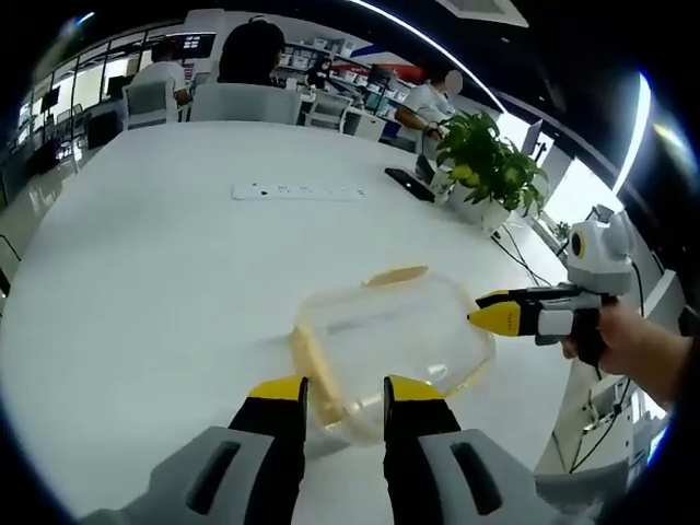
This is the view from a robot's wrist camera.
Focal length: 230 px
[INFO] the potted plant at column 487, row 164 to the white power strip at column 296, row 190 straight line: 49.2 centimetres.
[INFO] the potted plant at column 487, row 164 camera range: 48.3 centimetres.
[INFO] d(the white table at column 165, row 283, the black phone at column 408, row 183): 62.9 centimetres.
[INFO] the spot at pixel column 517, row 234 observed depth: 85.9 centimetres.
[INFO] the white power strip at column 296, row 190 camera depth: 39.2 centimetres.
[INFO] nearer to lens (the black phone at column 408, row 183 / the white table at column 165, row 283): The white table.
